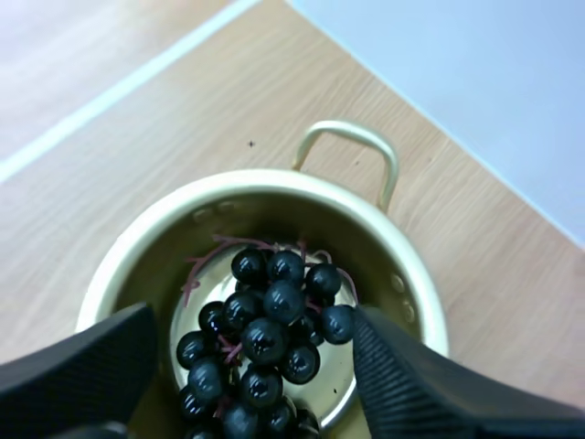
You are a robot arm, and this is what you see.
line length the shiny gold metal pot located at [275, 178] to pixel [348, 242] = 0.052 m.
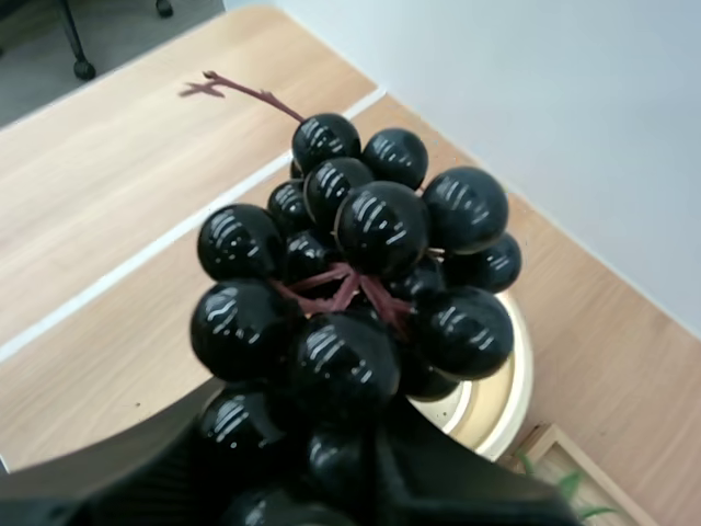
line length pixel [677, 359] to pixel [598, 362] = 0.062 m.
